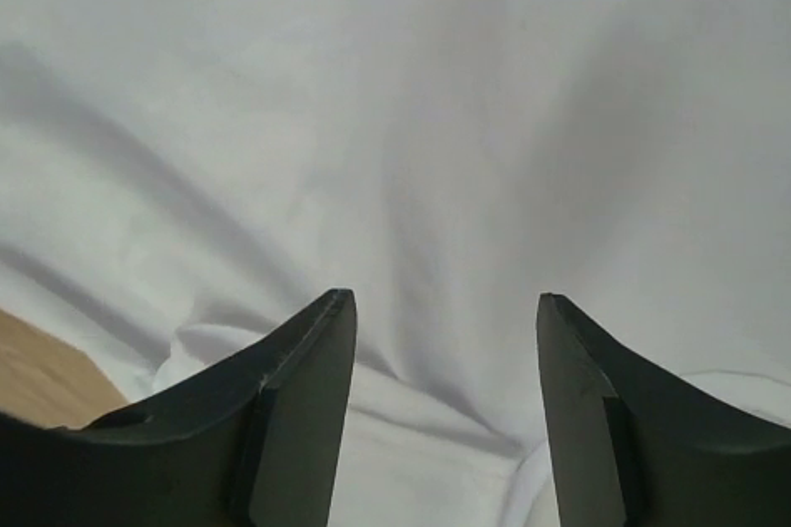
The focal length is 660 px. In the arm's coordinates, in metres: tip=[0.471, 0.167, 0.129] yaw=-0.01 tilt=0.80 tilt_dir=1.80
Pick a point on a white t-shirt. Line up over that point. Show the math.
White t-shirt: pixel (654, 74)
Going straight down, the gripper lands at: (518, 243)
Gap right in the image: about 0.050 m
Gap up in the image: about 0.065 m
Image right, in the arm's axes = (cos(yaw), sin(yaw)) = (cos(-0.01), sin(-0.01)) = (1.000, -0.010)
Image up, in the arm's axes = (-sin(yaw), cos(yaw)) = (0.010, 1.000)
Move = gap right * image right + gap up * image up = 0.050 * (1.000, -0.010) + 0.065 * (0.010, 1.000) = (0.051, 0.065) m
Goal = tip + move = (0.471, 0.167) + (0.051, 0.065) = (0.522, 0.232) m
Length of the move = sqrt(0.051^2 + 0.065^2) = 0.083 m
Lined up before moving (within 0.02 m)? 0.083 >= 0.02, so no
